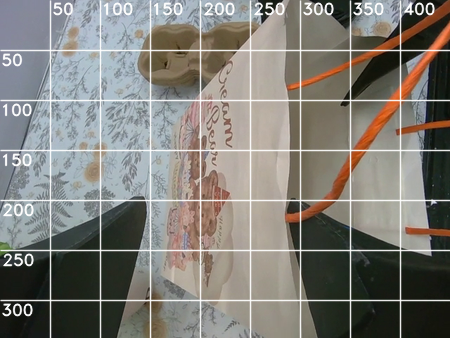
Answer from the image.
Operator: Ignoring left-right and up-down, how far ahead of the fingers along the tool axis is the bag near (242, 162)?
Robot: 1.6 inches
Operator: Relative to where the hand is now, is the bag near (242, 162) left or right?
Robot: right
